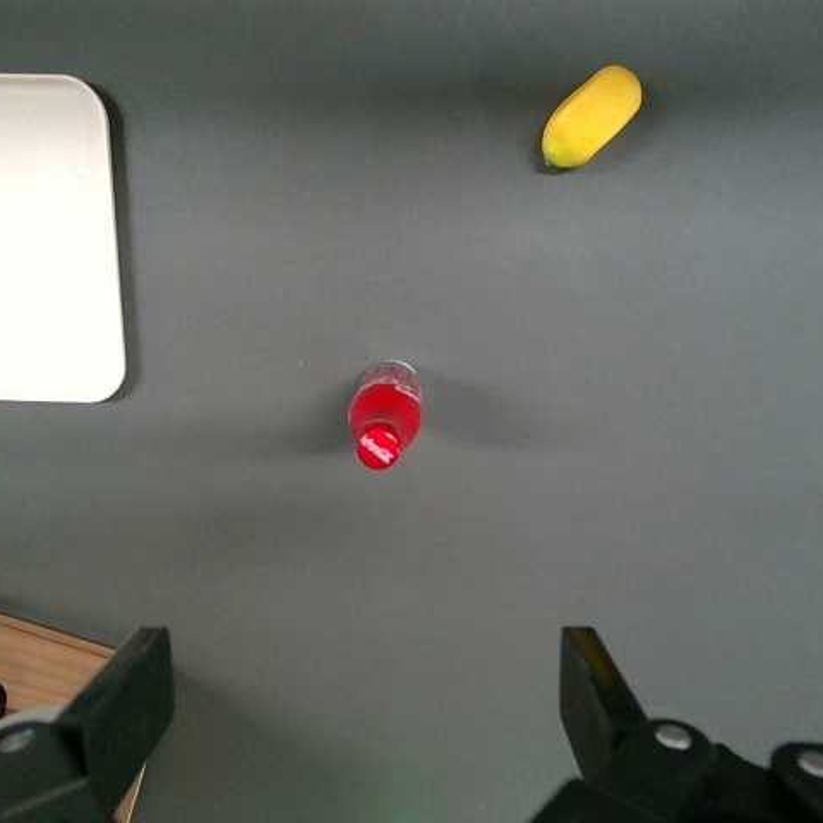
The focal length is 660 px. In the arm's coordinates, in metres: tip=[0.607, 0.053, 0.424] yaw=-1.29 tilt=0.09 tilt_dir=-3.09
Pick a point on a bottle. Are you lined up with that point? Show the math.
Bottle: at (386, 407)
Where the gripper would land: (397, 390)
Error right in the image ≈ -0.007 m
Error up in the image ≈ -0.005 m
Image right, in the arm's axes = (cos(yaw), sin(yaw)) = (cos(-1.29), sin(-1.29)) = (0.277, -0.961)
Image up, in the arm's axes = (-sin(yaw), cos(yaw)) = (0.961, 0.277)
Move = error right × image right + error up × image up = -0.007 × (0.277, -0.961) + (-0.005) × (0.961, 0.277) = (-0.007, 0.005) m
Target = tip + move = (0.607, 0.053) + (-0.007, 0.005) = (0.600, 0.058) m
Length of the move = √((-0.007)² + 0.005²) = 0.009 m
Lined up (within 0.02 m)? 0.009 < 0.02, so yes
